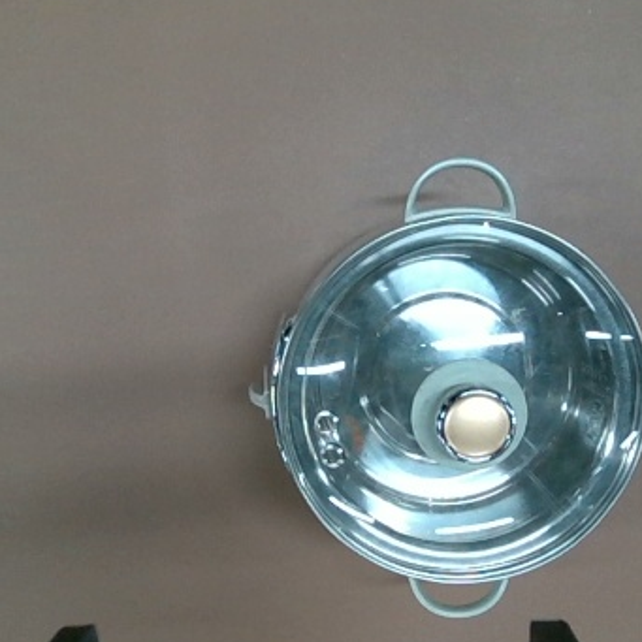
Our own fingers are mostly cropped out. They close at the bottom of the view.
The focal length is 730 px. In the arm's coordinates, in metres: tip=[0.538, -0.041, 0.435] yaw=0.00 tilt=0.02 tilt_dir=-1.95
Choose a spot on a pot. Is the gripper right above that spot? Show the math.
Pot: pixel (454, 394)
Going straight down, the gripper lands at: (349, 379)
Gap right in the image ≈ 0.064 m
Gap up in the image ≈ 0.008 m, ignoring height (the point only appears below the landing spot because of the viewpoint)
Image right, in the arm's axes = (cos(yaw), sin(yaw)) = (cos(0.00), sin(0.00)) = (1.000, 0.000)
Image up, in the arm's axes = (-sin(yaw), cos(yaw)) = (0.000, 1.000)
Move = gap right * image right + gap up * image up = 0.064 * (1.000, 0.000) + 0.008 * (0.000, 1.000) = (0.064, 0.008) m
Goal = tip + move = (0.538, -0.041) + (0.064, 0.008) = (0.602, -0.033) m
Distance to move = sqrt(0.064^2 + 0.008^2) = 0.064 m
Lined up (within 0.02 m)? 0.064 >= 0.02, so no
